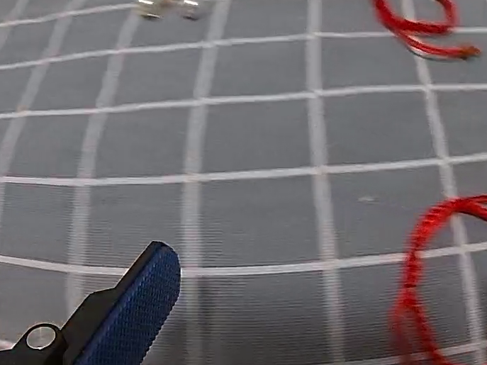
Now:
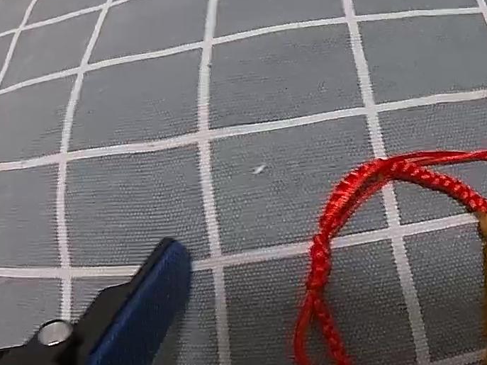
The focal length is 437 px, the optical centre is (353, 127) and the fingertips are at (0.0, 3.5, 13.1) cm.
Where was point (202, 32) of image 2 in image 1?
[307, 83]
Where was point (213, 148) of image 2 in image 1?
[328, 180]
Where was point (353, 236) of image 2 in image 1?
[434, 251]
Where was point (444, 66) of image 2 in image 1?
out of view
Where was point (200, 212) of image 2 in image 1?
[319, 228]
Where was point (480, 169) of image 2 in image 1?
out of view
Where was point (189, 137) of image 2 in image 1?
[307, 170]
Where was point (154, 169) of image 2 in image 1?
[277, 192]
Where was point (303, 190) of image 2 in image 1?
[397, 216]
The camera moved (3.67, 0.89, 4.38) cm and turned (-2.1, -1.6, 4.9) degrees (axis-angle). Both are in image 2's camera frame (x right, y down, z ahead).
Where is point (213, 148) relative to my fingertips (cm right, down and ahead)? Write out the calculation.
Match in image 1: (328, 180)
Lens distortion: small
With the camera's turn undone = (328, 180) rotated by (2.1, 1.6, -4.9) degrees = (344, 165)
Shift in x = 344 - 213 = 131 px
Pixels from centre = 344 - 353 = -9 px
Depth = (focal length * move right - pixels from centre * move ahead) / shift = (437 * 3.67 - (-9) * 4.38) / 131 = (1603.79 - (-39.42)) / 131 = 1643.21 / 131 = 12.5 cm
Right of the camera = (x - centre x) * depth / focal length = (213 - 353) * 12.5 / 437 = -4.0 cm
Down from the camera = (y - centre y) * depth / focal length = (148 - 127) * 12.5 / 437 = 0.6 cm
From the fingertips = (right, down, depth) - fingertips = (-4.0, 0.6, 12.5) - (0.0, 3.5, 13.1) = (-4.0, -2.9, -0.6) cm
Between the fingers? no
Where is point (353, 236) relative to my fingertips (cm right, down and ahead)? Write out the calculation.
Match in image 1: (434, 251)
Lens distortion: small
With the camera's turn undone = (434, 251) rotated by (2.1, 1.6, -4.9) degrees = (455, 227)
Shift in x = 455 - 353 = 102 px
Pixels from centre = 455 - 353 = 102 px
Depth = (focal length * move right - pixels from centre * move ahead) / shift = (437 * 3.67 - 102 * 4.38) / 102 = (1603.79 - 446.76) / 102 = 1157.03 / 102 = 11.3 cm
Right of the camera = (x - centre x) * depth / focal length = (353 - 353) * 11.3 / 437 = 0.0 cm
Down from the camera = (y - centre y) * depth / focal length = (236 - 127) * 11.3 / 437 = 2.8 cm
From the fingertips = (right, down, depth) - fingertips = (0.0, 2.8, 11.3) - (0.0, 3.5, 13.1) = (0.0, -0.7, -1.8) cm
Between the fingers? maybe
